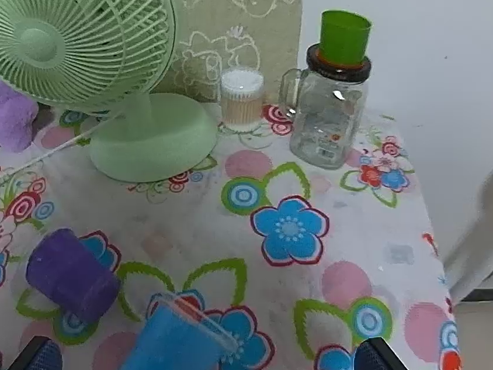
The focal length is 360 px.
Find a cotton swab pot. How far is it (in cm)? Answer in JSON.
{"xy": [242, 99], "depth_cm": 43.1}
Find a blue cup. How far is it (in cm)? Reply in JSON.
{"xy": [172, 358], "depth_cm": 25.3}
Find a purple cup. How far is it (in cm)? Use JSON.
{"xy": [70, 275], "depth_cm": 30.1}
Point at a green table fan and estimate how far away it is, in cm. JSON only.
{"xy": [70, 20], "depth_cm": 22.4}
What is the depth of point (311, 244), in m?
0.370
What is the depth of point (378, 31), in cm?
39.7
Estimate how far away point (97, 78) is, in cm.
27.6
